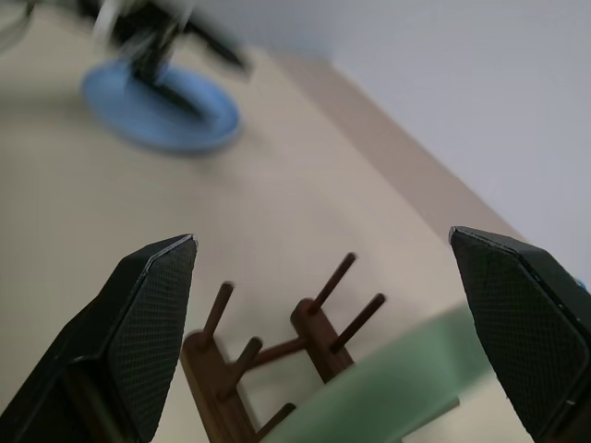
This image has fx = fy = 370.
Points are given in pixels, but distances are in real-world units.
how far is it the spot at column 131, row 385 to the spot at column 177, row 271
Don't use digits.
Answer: one inch
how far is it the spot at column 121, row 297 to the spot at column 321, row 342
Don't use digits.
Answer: ten inches
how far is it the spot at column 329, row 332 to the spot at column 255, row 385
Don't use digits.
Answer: three inches
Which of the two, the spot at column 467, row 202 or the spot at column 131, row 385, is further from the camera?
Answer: the spot at column 467, row 202
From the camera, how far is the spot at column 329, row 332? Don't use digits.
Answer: twelve inches
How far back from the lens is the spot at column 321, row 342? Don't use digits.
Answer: twelve inches
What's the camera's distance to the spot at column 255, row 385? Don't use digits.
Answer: eleven inches
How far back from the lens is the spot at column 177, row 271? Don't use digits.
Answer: three inches
